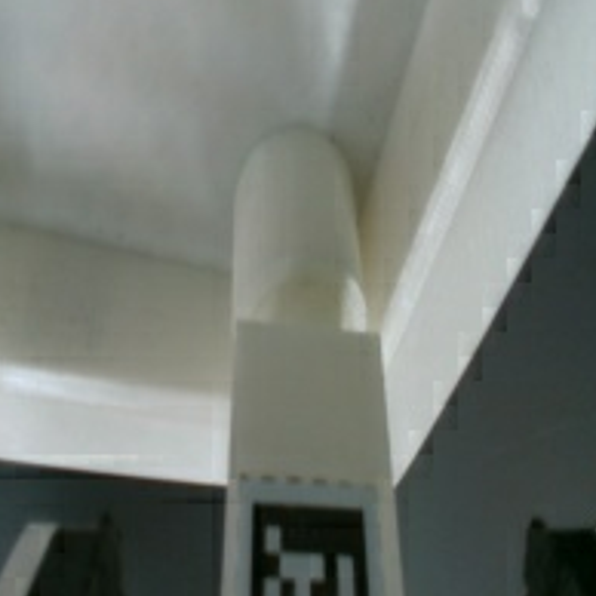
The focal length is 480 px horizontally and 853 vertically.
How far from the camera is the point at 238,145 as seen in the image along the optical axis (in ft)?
0.408

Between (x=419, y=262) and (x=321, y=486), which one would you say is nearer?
(x=321, y=486)

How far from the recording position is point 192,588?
0.252m

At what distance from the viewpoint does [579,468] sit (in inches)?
8.87

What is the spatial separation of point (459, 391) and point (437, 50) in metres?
0.104

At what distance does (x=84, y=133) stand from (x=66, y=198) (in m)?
0.015

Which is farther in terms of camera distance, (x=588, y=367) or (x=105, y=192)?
(x=588, y=367)

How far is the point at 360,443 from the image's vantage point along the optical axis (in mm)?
93

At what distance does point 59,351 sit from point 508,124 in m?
0.106

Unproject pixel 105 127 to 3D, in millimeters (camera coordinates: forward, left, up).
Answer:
(119, 47, 24)

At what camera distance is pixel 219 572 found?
24.6 centimetres

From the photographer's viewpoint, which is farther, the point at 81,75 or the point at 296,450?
the point at 81,75

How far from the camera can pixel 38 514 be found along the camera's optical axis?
206 millimetres

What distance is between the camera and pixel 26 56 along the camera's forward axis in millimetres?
109

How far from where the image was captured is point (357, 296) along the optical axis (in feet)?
0.366

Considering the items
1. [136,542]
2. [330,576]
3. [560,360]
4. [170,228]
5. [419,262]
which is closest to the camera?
[330,576]

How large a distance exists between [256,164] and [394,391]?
0.050 m

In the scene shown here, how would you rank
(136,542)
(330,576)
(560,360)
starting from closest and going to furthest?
1. (330,576)
2. (560,360)
3. (136,542)

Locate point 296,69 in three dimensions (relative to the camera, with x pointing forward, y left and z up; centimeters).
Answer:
(11.5, 0.0, 3.1)

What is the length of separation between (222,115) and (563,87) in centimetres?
7.4

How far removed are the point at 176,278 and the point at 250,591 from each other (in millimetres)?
71

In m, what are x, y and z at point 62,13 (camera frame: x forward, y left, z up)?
(0.105, 0.051, 0.035)

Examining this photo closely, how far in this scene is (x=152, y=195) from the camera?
5.09 inches
